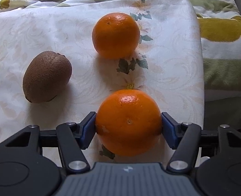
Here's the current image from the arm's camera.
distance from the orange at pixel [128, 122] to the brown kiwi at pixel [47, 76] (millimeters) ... 96
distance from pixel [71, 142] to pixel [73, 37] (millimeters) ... 190
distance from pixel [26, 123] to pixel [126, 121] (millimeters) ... 124
